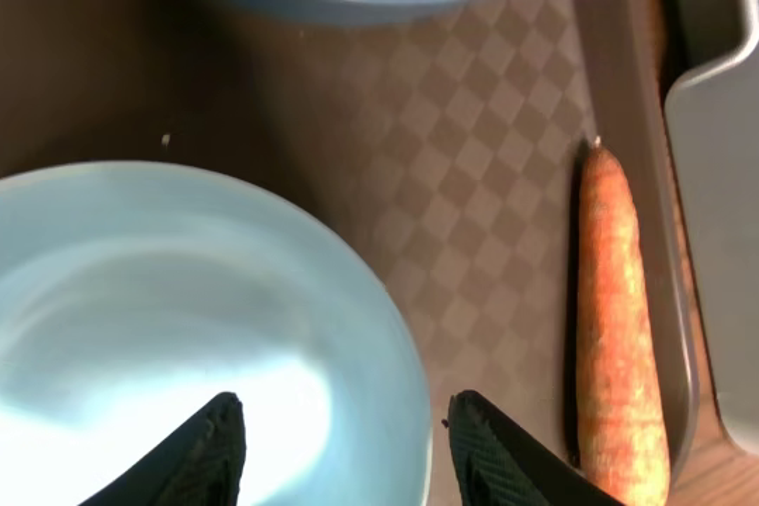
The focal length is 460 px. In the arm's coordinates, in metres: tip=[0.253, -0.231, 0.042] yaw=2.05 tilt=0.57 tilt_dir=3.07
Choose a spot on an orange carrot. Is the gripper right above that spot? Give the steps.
Orange carrot: at (623, 442)
Spot straight below the gripper: (298, 374)
Gap right in the picture: about 0.106 m
Gap up in the picture: about -0.027 m
Picture right, in the arm's axes = (cos(yaw), sin(yaw)) = (cos(2.05), sin(2.05)) = (-0.461, 0.887)
Picture up, in the arm's axes = (-sin(yaw), cos(yaw)) = (-0.887, -0.461)
Move = gap right * picture right + gap up * picture up = 0.106 * (-0.461, 0.887) + (-0.027) * (-0.887, -0.461) = (-0.025, 0.106) m
Goal = tip + move = (0.253, -0.231) + (-0.025, 0.106) = (0.228, -0.125) m
Distance to move = sqrt((-0.025)^2 + 0.106^2) = 0.109 m
Lined up (within 0.02 m)? 0.109 >= 0.02, so no
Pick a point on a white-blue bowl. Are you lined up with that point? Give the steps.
White-blue bowl: at (117, 288)
Spot straight below the gripper: (298, 374)
Gap right in the picture: about -0.048 m
Gap up in the picture: about 0.024 m
Picture right, in the arm's axes = (cos(yaw), sin(yaw)) = (cos(2.05), sin(2.05)) = (-0.461, 0.887)
Picture up, in the arm's axes = (-sin(yaw), cos(yaw)) = (-0.887, -0.461)
Move = gap right * picture right + gap up * picture up = -0.048 * (-0.461, 0.887) + 0.024 * (-0.887, -0.461) = (0.001, -0.054) m
Goal = tip + move = (0.253, -0.231) + (0.001, -0.054) = (0.254, -0.285) m
Distance to move = sqrt(0.001^2 + (-0.054)^2) = 0.054 m
Lined up (within 0.02 m)? 0.054 >= 0.02, so no
